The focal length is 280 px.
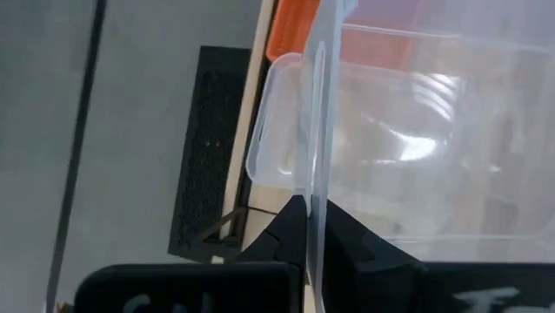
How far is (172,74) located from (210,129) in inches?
34.48

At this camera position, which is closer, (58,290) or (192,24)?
(192,24)

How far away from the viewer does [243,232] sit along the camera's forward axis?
0.451m

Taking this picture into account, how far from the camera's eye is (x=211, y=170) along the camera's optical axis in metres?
0.758

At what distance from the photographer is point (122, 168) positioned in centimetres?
154.9

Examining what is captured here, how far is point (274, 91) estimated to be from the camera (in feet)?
1.026

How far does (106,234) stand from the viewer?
61.64 inches

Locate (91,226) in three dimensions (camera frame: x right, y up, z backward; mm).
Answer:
(-1057, -396, -1595)

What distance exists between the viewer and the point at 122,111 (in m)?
1.558

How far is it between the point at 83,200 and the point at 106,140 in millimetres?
373

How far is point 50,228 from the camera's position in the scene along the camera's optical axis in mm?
1674

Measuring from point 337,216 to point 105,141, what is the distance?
5.897 feet

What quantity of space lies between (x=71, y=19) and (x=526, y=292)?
2.227 metres

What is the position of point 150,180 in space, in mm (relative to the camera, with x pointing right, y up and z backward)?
(-672, -125, -1496)

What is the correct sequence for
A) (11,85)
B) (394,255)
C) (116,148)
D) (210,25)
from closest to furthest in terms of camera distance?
(394,255) < (210,25) < (116,148) < (11,85)

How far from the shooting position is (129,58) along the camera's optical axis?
155.5cm

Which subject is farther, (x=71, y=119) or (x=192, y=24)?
(x=71, y=119)

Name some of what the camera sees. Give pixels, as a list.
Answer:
- held clear basket (408, 130)
